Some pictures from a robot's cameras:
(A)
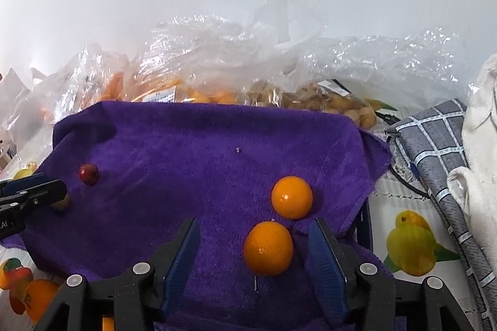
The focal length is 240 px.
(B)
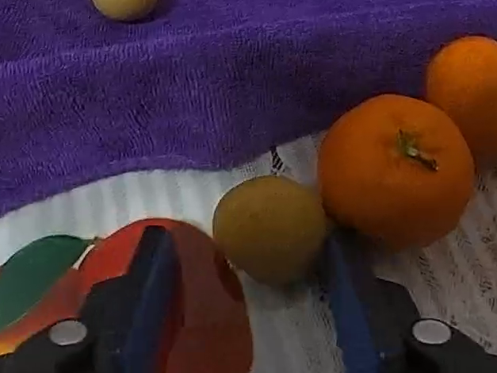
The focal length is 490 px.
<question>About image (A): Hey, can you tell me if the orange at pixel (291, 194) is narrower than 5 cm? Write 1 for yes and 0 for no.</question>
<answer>1</answer>
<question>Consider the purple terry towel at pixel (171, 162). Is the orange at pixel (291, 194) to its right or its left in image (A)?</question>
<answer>right</answer>
